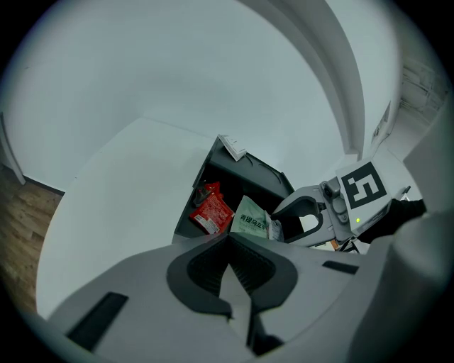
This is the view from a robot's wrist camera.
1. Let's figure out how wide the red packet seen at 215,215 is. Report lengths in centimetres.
I'd say 6.1 centimetres.
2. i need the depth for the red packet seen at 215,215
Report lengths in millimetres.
Around 178 millimetres.
